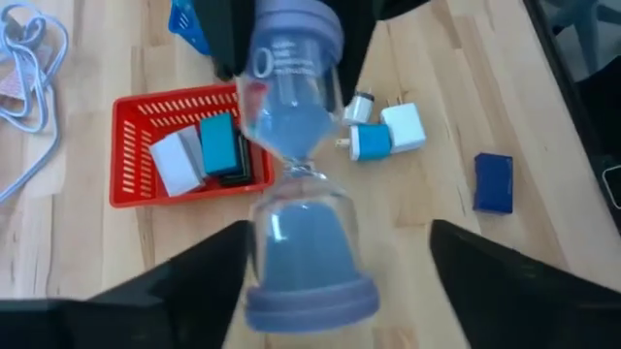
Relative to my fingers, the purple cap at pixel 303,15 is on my left.
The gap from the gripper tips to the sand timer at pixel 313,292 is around 1.2 in.
